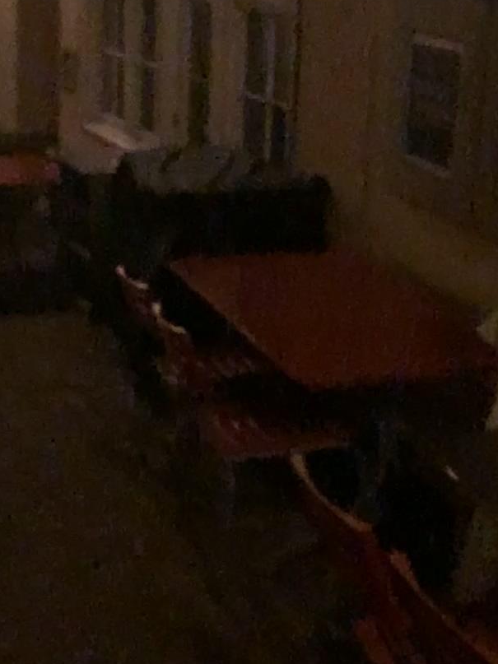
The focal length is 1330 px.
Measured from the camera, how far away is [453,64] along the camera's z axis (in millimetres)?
4324

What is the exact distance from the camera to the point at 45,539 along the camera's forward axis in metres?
4.09

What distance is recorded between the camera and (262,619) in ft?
11.7

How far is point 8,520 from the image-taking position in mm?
4245

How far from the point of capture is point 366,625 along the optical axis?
2359 millimetres

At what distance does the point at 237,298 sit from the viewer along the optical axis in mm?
4362

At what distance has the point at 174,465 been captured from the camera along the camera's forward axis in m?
4.64

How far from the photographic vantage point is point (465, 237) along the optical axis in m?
4.31
